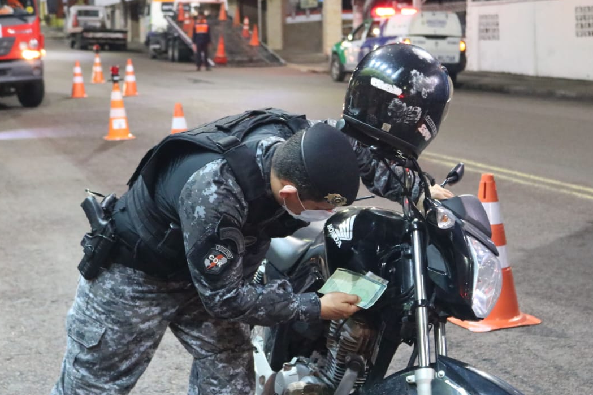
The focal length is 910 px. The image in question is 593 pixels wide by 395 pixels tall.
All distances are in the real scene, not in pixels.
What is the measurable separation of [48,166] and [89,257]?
25.9 ft

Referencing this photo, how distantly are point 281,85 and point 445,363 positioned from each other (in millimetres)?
18948

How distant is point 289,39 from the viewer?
41.1 metres

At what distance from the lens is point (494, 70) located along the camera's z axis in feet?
83.3

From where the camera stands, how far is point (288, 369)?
10.9 ft

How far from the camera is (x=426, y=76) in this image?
2.88m

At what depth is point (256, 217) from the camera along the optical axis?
2861mm

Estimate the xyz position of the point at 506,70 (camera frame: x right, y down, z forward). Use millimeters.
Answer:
(5775, -3478, 24748)

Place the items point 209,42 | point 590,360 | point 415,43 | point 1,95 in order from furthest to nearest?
point 209,42 > point 415,43 > point 1,95 > point 590,360

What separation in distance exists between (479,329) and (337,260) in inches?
92.6

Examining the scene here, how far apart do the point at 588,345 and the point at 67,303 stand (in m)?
3.14

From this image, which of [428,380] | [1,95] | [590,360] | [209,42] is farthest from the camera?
[209,42]

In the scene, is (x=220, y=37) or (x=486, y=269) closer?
(x=486, y=269)

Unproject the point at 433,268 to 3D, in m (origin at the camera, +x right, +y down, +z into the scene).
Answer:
(0.42, 0.22, 2.79)

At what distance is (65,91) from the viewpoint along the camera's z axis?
20.6m

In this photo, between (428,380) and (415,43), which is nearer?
(428,380)

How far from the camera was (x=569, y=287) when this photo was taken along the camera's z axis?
19.0 ft

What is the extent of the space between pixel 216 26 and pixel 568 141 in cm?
2443

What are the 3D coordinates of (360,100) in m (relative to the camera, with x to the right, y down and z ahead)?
(0.21, -0.31, 2.92)

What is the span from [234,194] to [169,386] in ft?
6.59

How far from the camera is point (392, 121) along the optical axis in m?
2.84

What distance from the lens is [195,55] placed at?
28588 millimetres

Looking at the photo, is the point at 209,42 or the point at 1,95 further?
the point at 209,42
